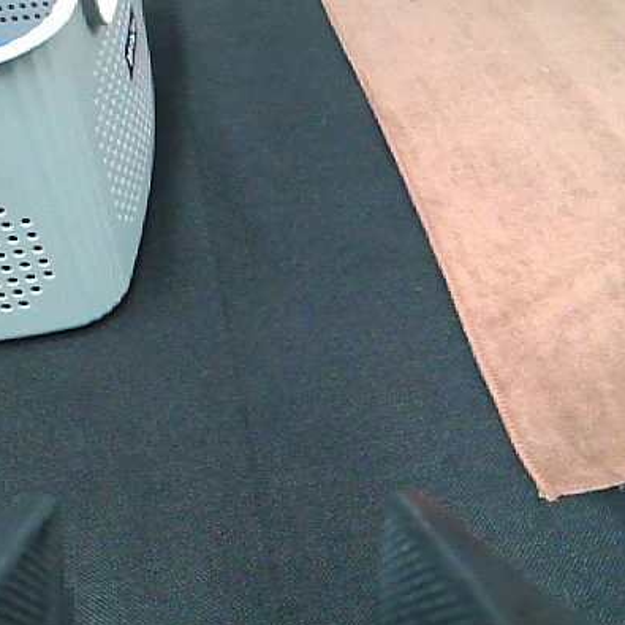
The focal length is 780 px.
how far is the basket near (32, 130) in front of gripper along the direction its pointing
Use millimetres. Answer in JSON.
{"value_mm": 269}

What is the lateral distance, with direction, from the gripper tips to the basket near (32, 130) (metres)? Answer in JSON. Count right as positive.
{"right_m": -0.080}

